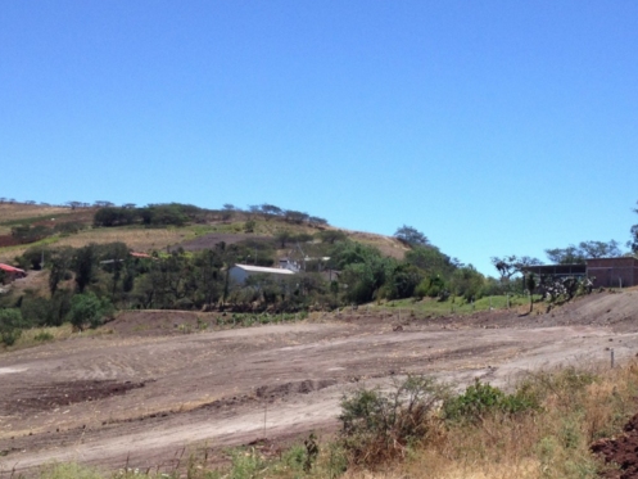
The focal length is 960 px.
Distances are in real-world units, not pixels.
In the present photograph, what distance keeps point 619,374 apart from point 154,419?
13.2 meters

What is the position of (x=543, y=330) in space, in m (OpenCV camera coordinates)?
(10.79, 4.38, 45.42)

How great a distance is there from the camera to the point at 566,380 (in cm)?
1987

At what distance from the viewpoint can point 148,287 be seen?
7171 centimetres

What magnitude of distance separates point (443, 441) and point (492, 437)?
2.86ft

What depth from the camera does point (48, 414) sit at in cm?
3087

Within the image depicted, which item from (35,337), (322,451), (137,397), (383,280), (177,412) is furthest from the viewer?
(383,280)

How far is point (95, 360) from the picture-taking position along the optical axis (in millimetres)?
42357

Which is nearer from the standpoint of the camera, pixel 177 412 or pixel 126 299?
pixel 177 412

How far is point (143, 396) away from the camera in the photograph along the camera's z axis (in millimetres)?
32804

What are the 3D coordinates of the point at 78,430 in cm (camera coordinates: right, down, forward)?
(-642, 515, 2598)

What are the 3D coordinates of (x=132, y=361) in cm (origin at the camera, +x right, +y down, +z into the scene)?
(-801, 530, 4184)

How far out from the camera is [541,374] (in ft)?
70.8

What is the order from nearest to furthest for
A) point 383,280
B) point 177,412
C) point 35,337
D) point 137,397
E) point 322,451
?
point 322,451
point 177,412
point 137,397
point 35,337
point 383,280

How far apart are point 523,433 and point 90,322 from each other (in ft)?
153

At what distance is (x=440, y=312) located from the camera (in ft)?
191

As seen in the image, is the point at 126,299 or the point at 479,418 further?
the point at 126,299

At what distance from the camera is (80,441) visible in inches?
923

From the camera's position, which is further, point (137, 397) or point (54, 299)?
point (54, 299)

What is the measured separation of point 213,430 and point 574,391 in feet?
29.8

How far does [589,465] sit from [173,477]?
18.4 ft

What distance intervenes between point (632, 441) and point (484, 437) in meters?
3.04

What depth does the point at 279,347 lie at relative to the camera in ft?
147
